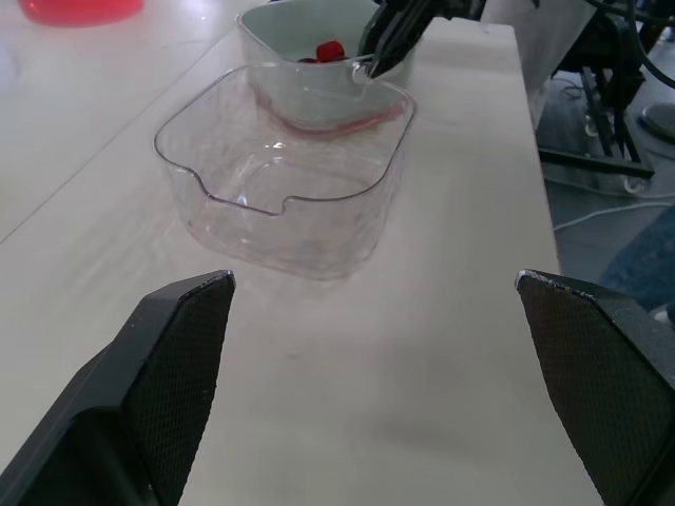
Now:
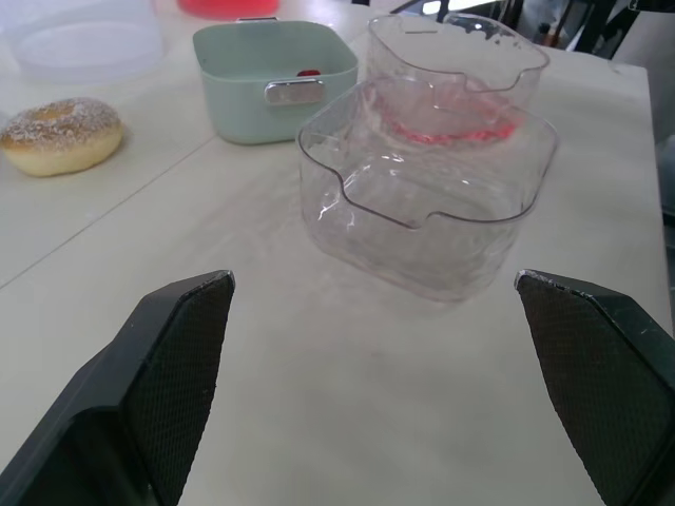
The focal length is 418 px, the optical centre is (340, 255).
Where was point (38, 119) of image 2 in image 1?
out of view
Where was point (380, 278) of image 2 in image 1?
[270, 269]
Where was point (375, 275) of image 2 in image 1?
[266, 267]
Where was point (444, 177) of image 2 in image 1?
[328, 157]
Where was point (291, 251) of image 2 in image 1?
[176, 259]
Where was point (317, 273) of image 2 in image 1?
hidden
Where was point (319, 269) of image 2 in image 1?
hidden
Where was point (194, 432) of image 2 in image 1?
on the gripper
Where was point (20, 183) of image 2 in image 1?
out of view
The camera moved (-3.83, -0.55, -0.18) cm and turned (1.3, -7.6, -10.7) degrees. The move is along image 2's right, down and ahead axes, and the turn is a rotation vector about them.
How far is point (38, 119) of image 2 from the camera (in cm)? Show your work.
Same point in image 1: out of view, so can't triangulate
Depth by eye: about 33.6 cm
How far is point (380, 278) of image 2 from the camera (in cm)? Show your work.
Same point in image 1: (270, 269)
Lens distortion: small
Without the rotation = (270, 269) rotated by (-1.3, 7.6, 10.7) degrees = (324, 270)
Shift in x = 324 - 380 = -56 px
Pixels from centre = 324 - 340 = -16 px
Depth = (focal length * move right - pixels from centre * move ahead) / shift = (418 * (-3.83) - (-16) * (-0.18)) / (-56) = (-1600.94 - 2.88) / (-56) = -1603.82 / (-56) = 28.6 cm
